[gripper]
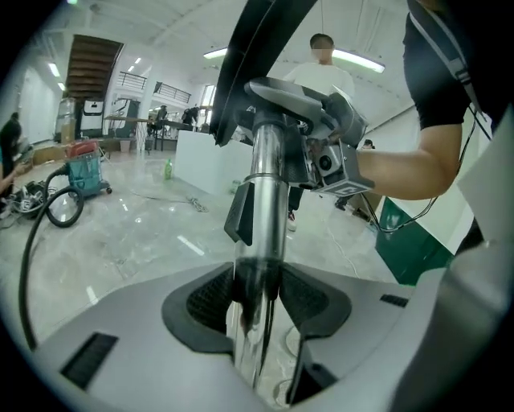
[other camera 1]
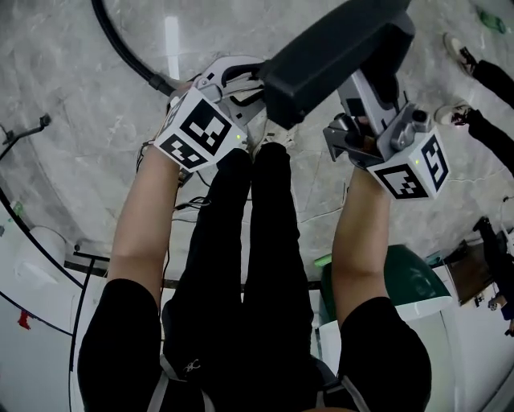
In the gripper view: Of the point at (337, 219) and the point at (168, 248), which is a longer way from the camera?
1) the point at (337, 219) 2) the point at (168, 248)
1

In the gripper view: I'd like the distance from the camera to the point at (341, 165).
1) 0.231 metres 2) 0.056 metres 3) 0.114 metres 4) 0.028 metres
3

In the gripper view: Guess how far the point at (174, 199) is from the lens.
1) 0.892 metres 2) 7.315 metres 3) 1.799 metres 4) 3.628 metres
1

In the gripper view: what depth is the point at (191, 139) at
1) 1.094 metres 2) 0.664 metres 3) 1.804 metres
1

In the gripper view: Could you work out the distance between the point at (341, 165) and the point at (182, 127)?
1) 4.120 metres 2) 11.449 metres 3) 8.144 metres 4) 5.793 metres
1

